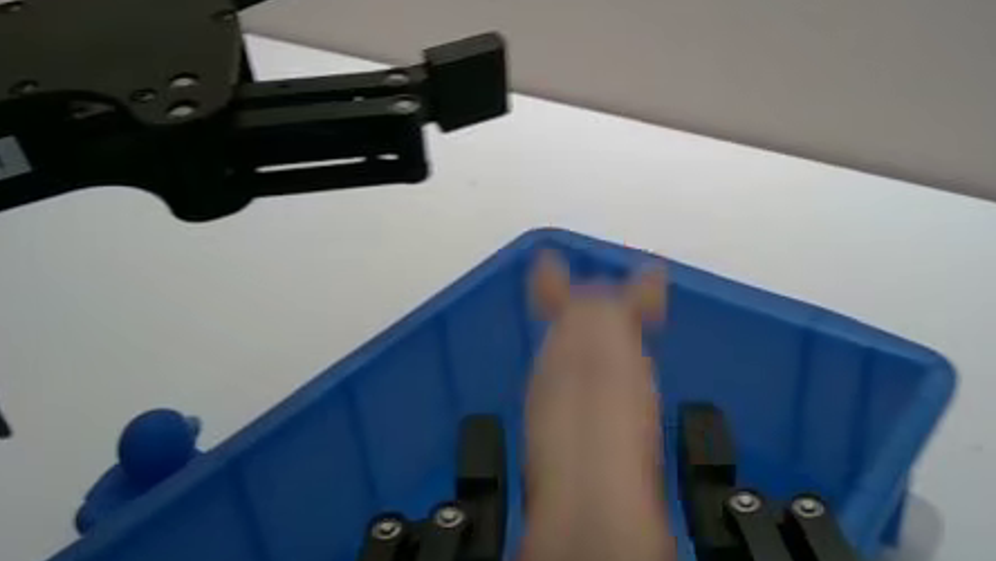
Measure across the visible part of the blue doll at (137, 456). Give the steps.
Physical size ≈ 4.6 cm
Endpoints: (90, 489), (195, 417)
Size in pixels = √((195 - 90)² + (489 - 417)²) = 127 px
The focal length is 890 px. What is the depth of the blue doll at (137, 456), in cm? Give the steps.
Distance = focal length × physical size / size in pixels = 890 × 4.6 / 127 = 32.2 cm
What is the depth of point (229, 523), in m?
0.27
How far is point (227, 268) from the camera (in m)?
0.50
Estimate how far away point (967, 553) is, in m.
0.31
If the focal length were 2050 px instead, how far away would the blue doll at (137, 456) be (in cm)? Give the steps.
Distance = focal length × physical size / size in pixels = 2050 × 4.6 / 127 = 74.3 cm
